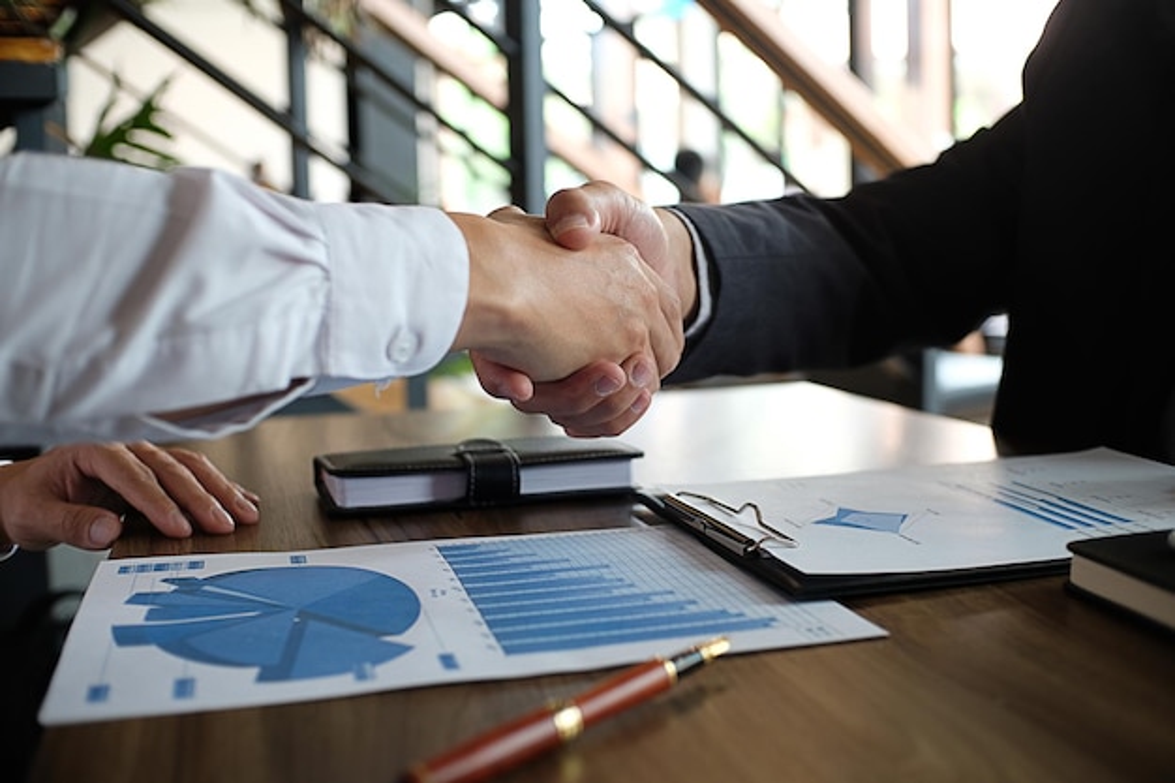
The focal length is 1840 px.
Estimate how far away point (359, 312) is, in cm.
70.3
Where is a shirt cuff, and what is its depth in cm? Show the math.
Location: (699, 278)
Opposite edges: (680, 211), (702, 329)
Apparent span = sqrt((702 - 680)^2 + (329 - 211)^2) = 120 px
Actual span ≈ 6.6 cm
Depth = focal length * actual span / apparent span = 1840 * 6.6 / 120 = 101.2 cm
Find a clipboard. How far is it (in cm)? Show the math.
Location: (823, 583)
Opposite edges: (642, 504), (1067, 571)
Apparent span = sqrt((1067 - 642)^2 + (571 - 504)^2) = 430 px
Actual span ≈ 17.0 cm
Depth = focal length * actual span / apparent span = 1840 * 17.0 / 430 = 72.7 cm
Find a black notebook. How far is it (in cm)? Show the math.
Location: (472, 474)
Opposite edges: (318, 481), (640, 455)
Apparent span = sqrt((640 - 318)^2 + (481 - 455)^2) = 323 px
Actual span ≈ 15.0 cm
Depth = focal length * actual span / apparent span = 1840 * 15.0 / 323 = 85.4 cm
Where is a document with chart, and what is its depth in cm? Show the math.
Location: (408, 616)
Opposite edges: (62, 654), (881, 631)
Apparent span = sqrt((881 - 62)^2 + (654 - 631)^2) = 819 px
Actual span ≈ 30.0 cm
Depth = focal length * actual span / apparent span = 1840 * 30.0 / 819 = 67.4 cm
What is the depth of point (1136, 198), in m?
0.996
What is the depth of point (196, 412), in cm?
69.0
